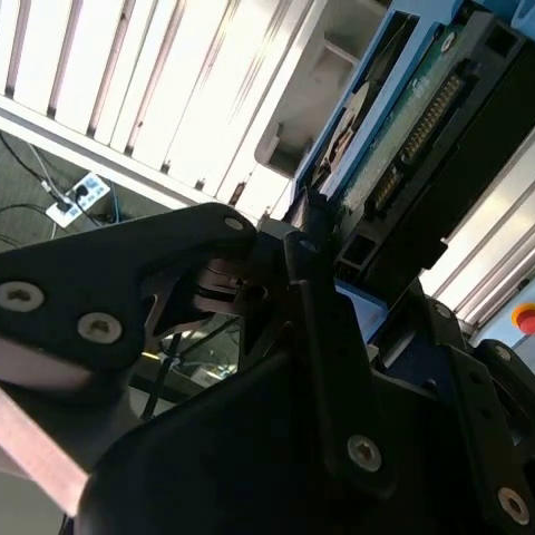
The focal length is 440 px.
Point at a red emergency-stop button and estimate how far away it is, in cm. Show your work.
Pixel: (528, 320)
Endpoints: (522, 305), (533, 334)
Apparent size = √((533 - 522)² + (334 - 305)²) = 31 px
Actual size ≈ 3.7 cm
Depth = focal length × actual size / apparent size = 440 × 3.7 / 31 = 52.5 cm
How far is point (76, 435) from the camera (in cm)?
6.1
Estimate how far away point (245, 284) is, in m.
0.110
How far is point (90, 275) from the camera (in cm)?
7.5
